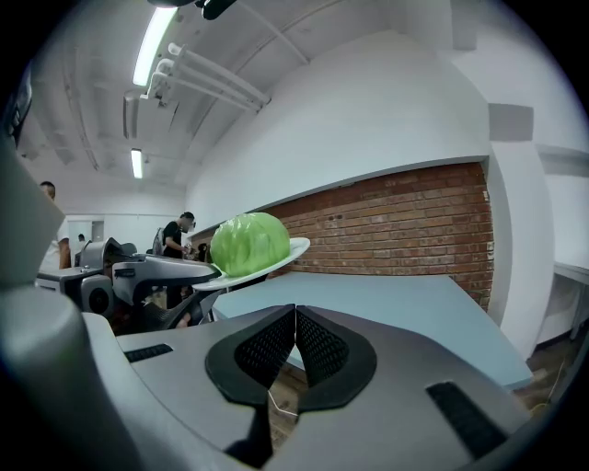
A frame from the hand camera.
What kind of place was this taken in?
It's an indoor room with white walls, a section of exposed brick and pipes along the ceiling.
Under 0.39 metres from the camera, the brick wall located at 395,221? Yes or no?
No.
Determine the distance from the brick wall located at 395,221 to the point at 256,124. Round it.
1.84 metres.
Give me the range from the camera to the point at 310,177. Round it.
1.00 metres.
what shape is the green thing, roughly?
It's a rounded, dome-like shape.
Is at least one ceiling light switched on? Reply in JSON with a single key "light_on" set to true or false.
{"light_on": true}
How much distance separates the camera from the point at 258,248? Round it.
0.12 metres.
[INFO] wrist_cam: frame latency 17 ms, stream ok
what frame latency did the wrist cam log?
17 ms
